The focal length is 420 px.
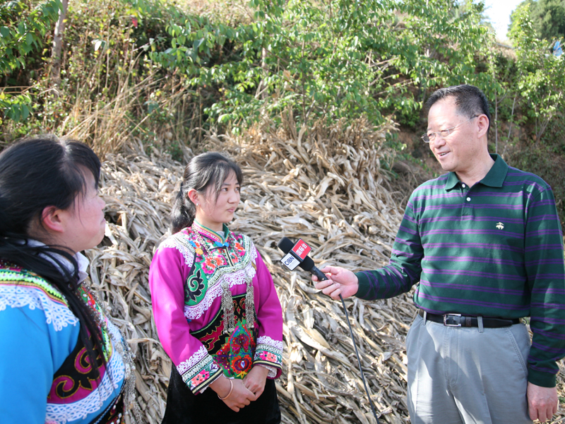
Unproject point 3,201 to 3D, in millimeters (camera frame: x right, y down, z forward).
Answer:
(-845, -33, 1271)

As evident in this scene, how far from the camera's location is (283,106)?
225 inches

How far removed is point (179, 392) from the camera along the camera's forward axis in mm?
2182

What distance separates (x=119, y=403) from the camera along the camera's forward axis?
1479 mm

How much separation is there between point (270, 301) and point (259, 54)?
406cm

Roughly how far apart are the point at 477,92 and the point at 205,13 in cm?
587

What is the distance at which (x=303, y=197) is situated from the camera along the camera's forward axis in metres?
5.18

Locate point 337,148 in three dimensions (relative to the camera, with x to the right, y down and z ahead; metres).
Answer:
(0.75, -0.86, 5.76)

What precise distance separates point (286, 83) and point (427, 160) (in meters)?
4.30

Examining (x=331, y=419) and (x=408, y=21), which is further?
(x=408, y=21)

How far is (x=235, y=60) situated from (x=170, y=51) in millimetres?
3581

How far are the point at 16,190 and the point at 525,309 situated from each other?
213 centimetres

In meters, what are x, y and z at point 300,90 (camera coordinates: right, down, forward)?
(0.24, -1.64, 5.67)

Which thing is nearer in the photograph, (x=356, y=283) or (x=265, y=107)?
(x=356, y=283)

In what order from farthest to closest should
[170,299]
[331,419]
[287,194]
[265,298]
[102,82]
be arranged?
[102,82] > [287,194] > [331,419] > [265,298] > [170,299]

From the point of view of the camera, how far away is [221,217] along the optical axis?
2325mm

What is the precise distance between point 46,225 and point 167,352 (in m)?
0.96

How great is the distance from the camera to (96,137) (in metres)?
5.26

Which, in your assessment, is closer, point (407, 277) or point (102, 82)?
point (407, 277)

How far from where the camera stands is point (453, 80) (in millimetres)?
6204

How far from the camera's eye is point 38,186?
129cm

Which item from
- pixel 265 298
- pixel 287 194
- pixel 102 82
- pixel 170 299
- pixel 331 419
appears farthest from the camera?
pixel 102 82

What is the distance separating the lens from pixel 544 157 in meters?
8.75
